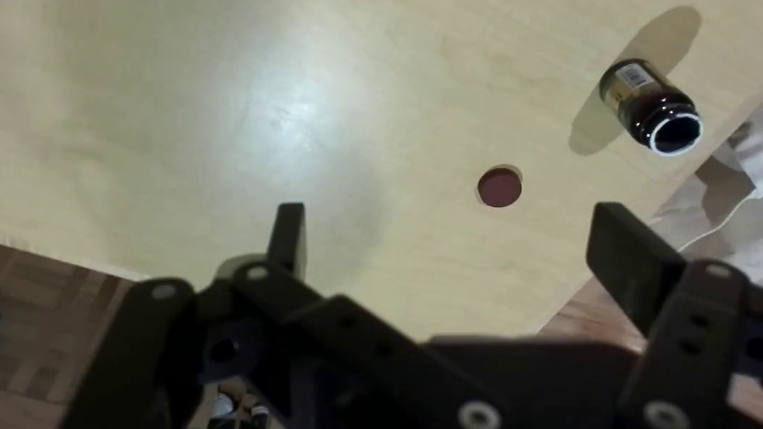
The estimated distance from the bottle at pixel (644, 100) to the dark red lid at pixel (500, 187) is 5.9 inches.
Width-wise, the dark red lid comes in at 1.7 inches.
Out of the bottle and the dark red lid, the one further from the camera is the dark red lid.
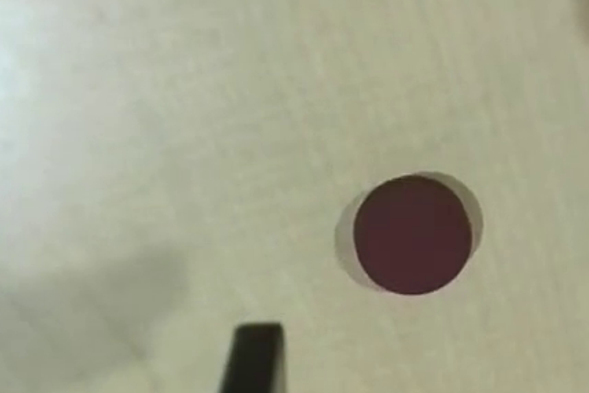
Width-wise, the lid comes in at 1.7 inches.
